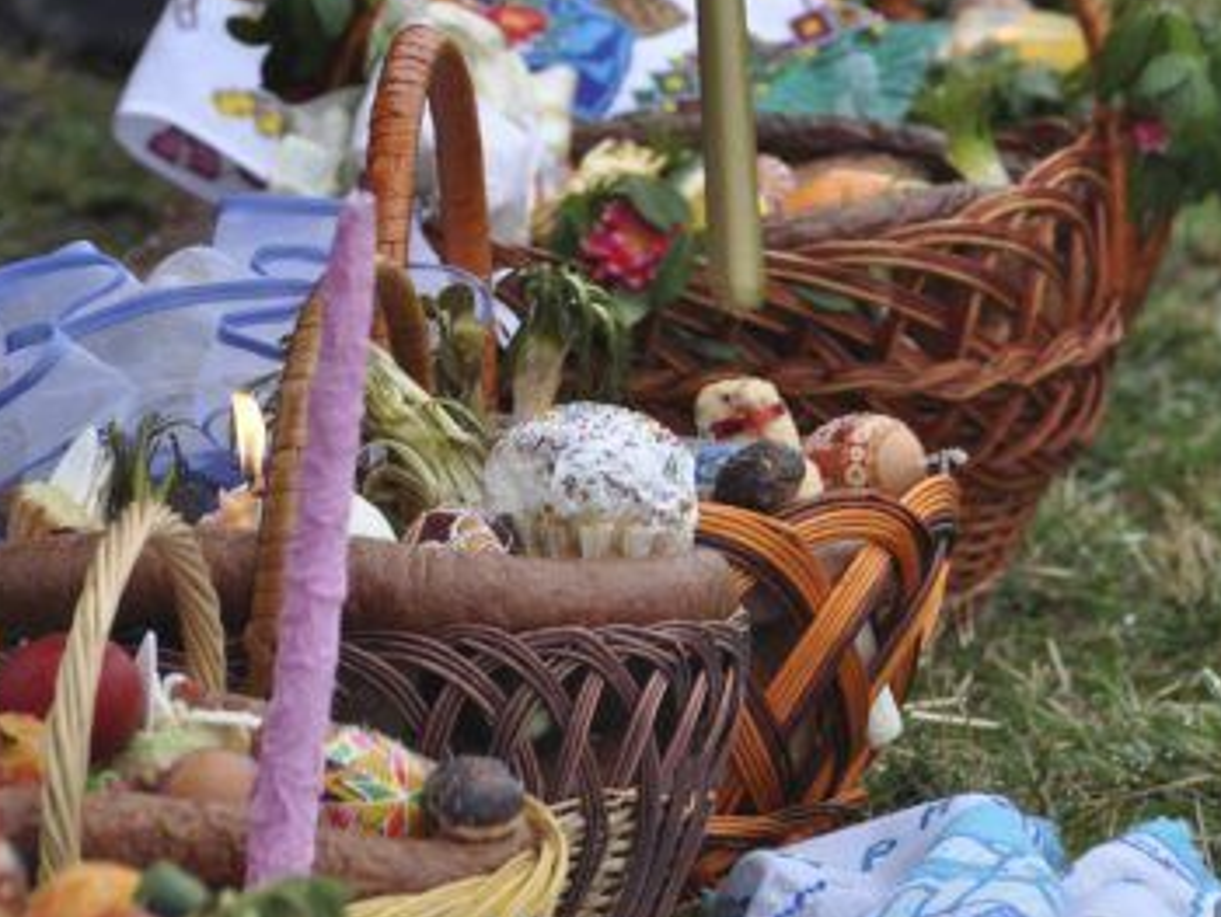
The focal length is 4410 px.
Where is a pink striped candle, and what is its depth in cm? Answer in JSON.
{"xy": [319, 563], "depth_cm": 135.1}
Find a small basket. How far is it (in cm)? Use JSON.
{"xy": [908, 266], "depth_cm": 184.7}
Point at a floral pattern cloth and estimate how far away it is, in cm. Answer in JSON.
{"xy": [500, 29], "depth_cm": 217.1}
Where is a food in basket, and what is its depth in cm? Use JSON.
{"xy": [594, 482], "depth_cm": 158.2}
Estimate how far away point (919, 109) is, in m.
2.09
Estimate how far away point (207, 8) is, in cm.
213.7
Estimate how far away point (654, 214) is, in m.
1.86
